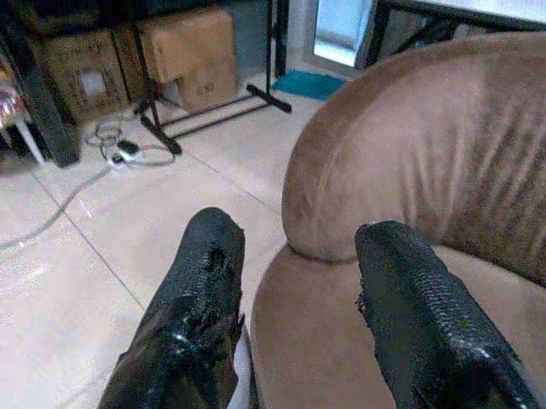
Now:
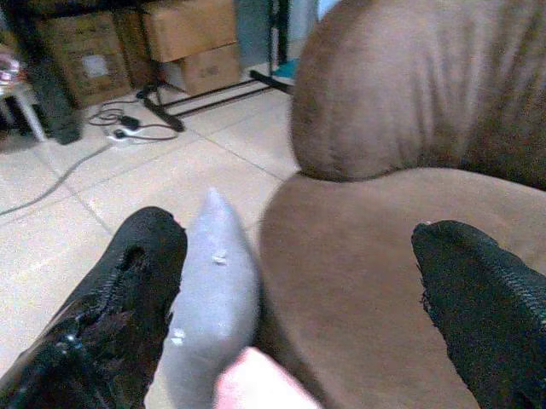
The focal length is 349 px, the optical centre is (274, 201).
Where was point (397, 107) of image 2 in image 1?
[383, 201]
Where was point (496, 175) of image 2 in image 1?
[473, 255]
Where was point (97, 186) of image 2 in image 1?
[97, 216]
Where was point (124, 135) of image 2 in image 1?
[123, 160]
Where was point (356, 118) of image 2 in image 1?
[344, 215]
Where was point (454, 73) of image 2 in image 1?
[437, 171]
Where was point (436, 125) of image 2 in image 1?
[419, 213]
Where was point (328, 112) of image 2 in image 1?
[319, 211]
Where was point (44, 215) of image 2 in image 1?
[46, 248]
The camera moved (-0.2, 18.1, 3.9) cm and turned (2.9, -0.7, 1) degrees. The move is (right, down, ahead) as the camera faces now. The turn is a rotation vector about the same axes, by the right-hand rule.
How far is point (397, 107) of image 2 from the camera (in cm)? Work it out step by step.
In image 1: (383, 201)
Lens distortion: small
With the camera's turn undone = (383, 201) rotated by (-2.9, 0.7, -1) degrees = (388, 217)
Disparity in y = 217 - 107 = 110 px
Pixels from centre = 217 - 201 = 16 px
Depth = (focal length * move down - pixels from centre * move ahead) / disparity = (349 * 18.1 - 16 * 3.9) / 110 = (6316.9 - 62.4) / 110 = 6254.5 / 110 = 56.9 cm
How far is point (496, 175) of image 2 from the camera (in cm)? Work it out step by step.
In image 1: (473, 255)
Lens distortion: small
With the camera's turn undone = (473, 255) rotated by (-2.9, 0.7, -1) degrees = (482, 270)
Disparity in y = 270 - 175 = 95 px
Pixels from centre = 270 - 201 = 69 px
Depth = (focal length * move down - pixels from centre * move ahead) / disparity = (349 * 18.1 - 69 * 3.9) / 95 = (6316.9 - 269.1) / 95 = 6047.8 / 95 = 63.7 cm
